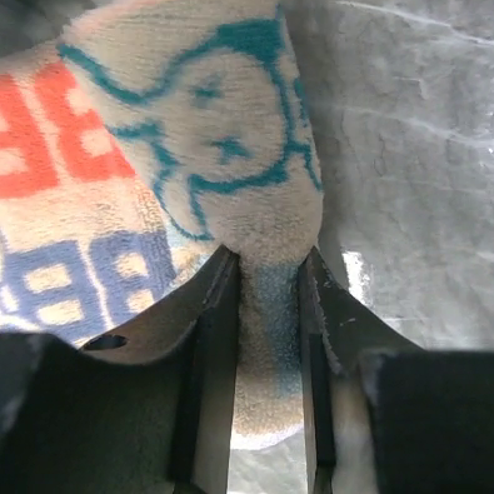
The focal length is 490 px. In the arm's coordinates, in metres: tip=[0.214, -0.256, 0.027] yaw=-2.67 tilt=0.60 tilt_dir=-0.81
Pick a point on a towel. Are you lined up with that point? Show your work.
Towel: pixel (74, 171)
Spot straight below the gripper: (288, 230)
Error right in the picture ≈ -0.075 m
Error up in the picture ≈ 0.018 m
Picture right, in the arm's axes = (cos(yaw), sin(yaw)) = (cos(-2.67), sin(-2.67)) = (-0.891, -0.454)
Picture up, in the arm's axes = (-sin(yaw), cos(yaw)) = (0.454, -0.891)
Move = error right · picture right + error up · picture up = -0.075 · (-0.891, -0.454) + 0.018 · (0.454, -0.891) = (0.075, 0.018) m
New position = tip + move = (0.214, -0.256) + (0.075, 0.018) = (0.289, -0.238) m
Distance to move = √(0.075² + 0.018²) = 0.077 m
Lined up (within 0.02 m)? 0.077 ≥ 0.02, so no
